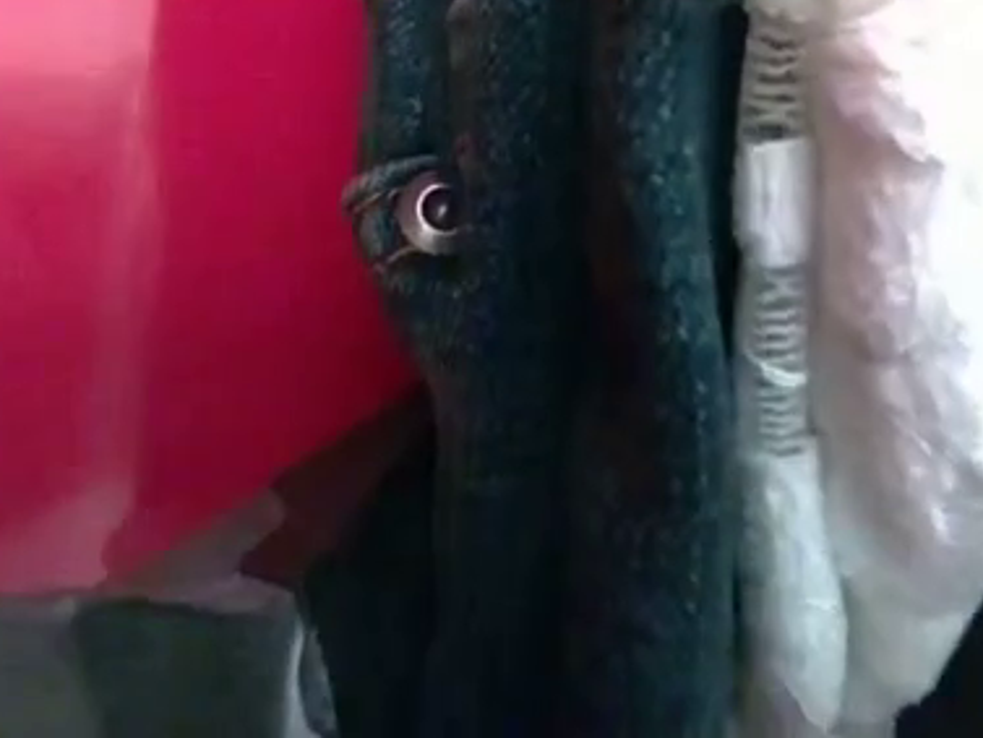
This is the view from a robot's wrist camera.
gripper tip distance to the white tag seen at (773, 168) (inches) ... 2.2
